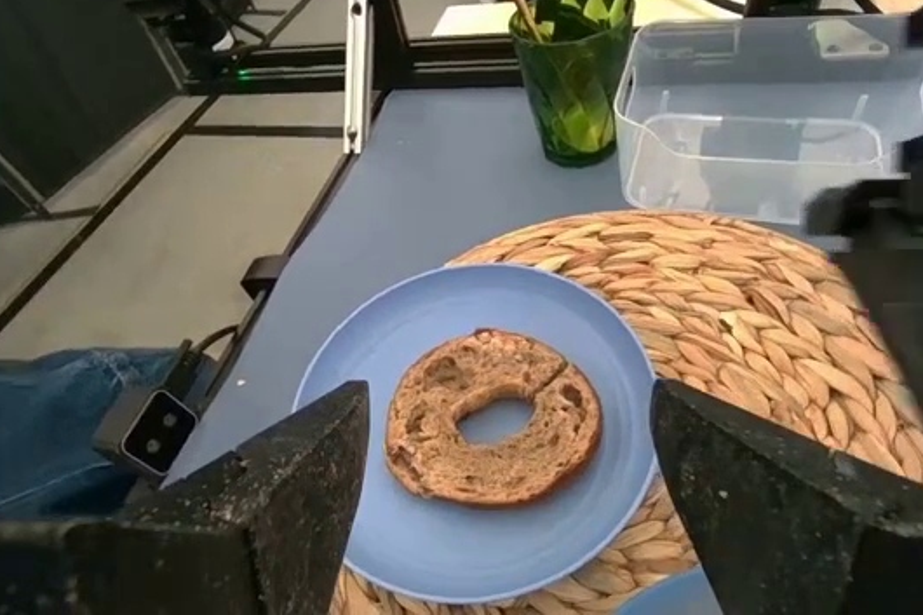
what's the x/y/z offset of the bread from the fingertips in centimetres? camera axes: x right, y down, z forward [1.1, 1.4, 20.5]
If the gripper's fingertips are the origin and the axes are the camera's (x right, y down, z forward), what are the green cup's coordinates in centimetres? [7.5, -18.9, 28.8]
